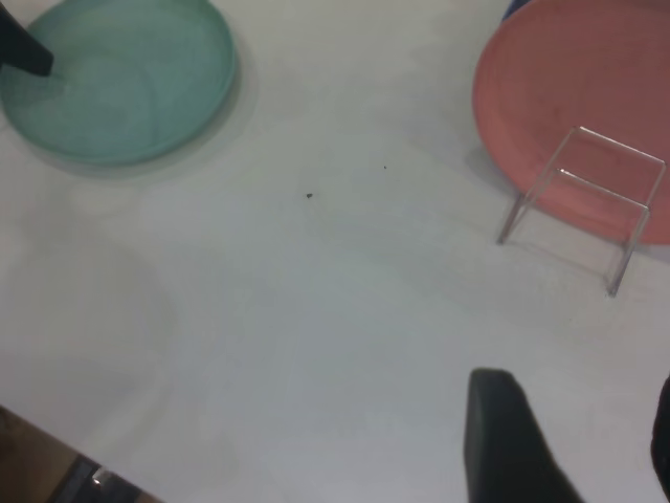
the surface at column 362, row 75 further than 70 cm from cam No
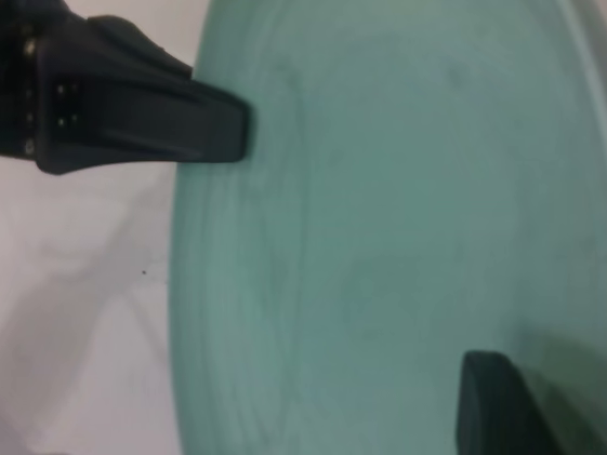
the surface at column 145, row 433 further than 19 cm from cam Yes
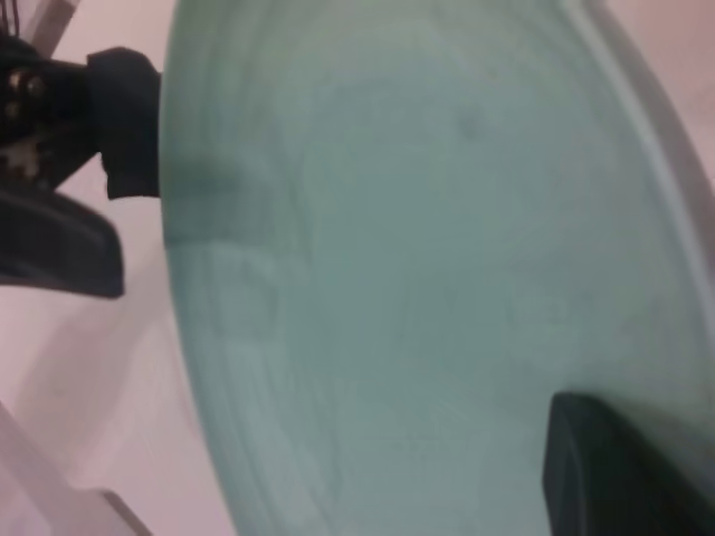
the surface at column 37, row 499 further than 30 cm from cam Yes
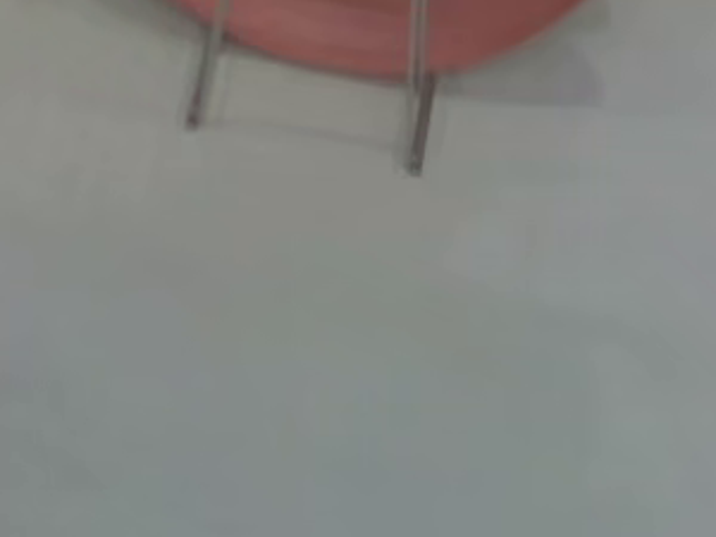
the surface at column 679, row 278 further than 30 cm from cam Yes
